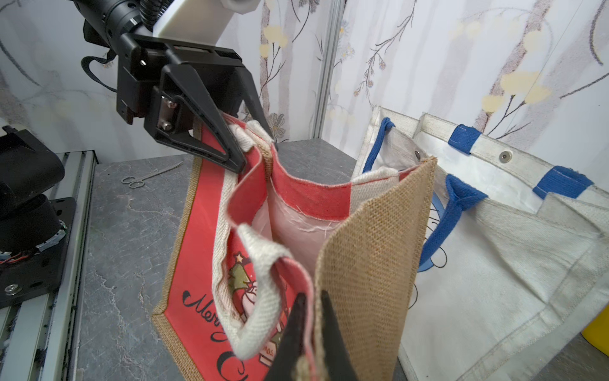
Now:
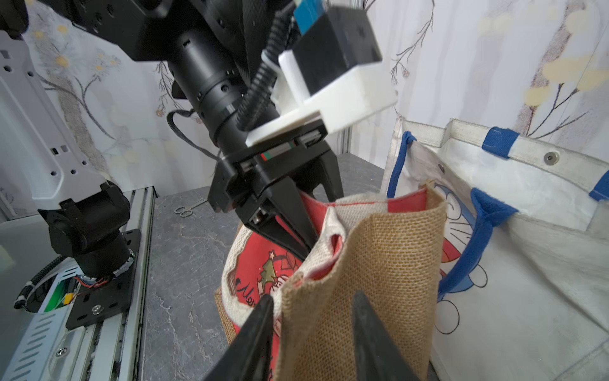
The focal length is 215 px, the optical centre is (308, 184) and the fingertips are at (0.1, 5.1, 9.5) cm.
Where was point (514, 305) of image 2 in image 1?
[469, 283]
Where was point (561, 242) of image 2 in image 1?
[520, 225]
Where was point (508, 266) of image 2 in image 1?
[467, 248]
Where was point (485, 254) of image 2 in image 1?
[449, 237]
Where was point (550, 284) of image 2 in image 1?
[503, 264]
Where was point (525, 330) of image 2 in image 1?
[475, 304]
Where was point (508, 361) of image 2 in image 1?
[457, 331]
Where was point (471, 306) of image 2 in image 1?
[429, 285]
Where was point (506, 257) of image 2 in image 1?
[467, 240]
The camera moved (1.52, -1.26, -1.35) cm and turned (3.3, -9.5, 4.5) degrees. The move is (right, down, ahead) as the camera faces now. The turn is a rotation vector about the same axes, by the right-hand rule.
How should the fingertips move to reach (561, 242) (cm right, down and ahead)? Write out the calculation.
Match in image 1: (520, 225)
Lens distortion: small
With the camera's turn undone = (520, 225) rotated by (-3.3, 9.5, -4.5) degrees = (613, 226)
Shift in x = 613 − 561 = 52 px
Pixels from centre = 613 − 308 = 305 px
Depth = (focal length × move right − pixels from centre × move ahead) ÷ shift = (215 × 1.52 − 305 × (-1.35)) ÷ 52 = (326.8 − (-411.75)) ÷ 52 = 738.55 ÷ 52 = 14.2 cm
Right of the camera ≈ 16.7 cm
Down from the camera ≈ 3.6 cm
From the fingertips = (right, down, depth) − fingertips = (16.7, 3.6, 14.2) − (0.1, 5.1, 9.5) = (16.6, -1.5, 4.7) cm
Between the fingers? no
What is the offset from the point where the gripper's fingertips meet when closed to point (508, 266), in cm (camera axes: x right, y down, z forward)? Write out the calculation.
Match in image 1: (467, 248)
Lens distortion: small
With the camera's turn undone = (467, 248) rotated by (-3.3, 9.5, -4.5) degrees = (541, 257)
Shift in x = 541 − 508 = 33 px
Pixels from centre = 541 − 308 = 233 px
Depth = (focal length × move right − pixels from centre × move ahead) ÷ shift = (215 × 1.52 − 233 × (-1.35)) ÷ 33 = (326.8 − (-314.55)) ÷ 33 = 641.35 ÷ 33 = 19.4 cm
Right of the camera ≈ 18.0 cm
Down from the camera ≈ 7.0 cm
From the fingertips = (right, down, depth) − fingertips = (18.0, 7.0, 19.4) − (0.1, 5.1, 9.5) = (17.9, 1.9, 9.9) cm
Between the fingers? no
